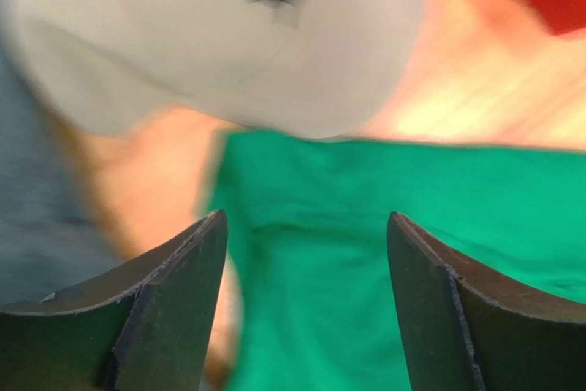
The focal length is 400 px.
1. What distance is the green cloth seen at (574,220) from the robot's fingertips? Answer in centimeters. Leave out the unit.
26.2
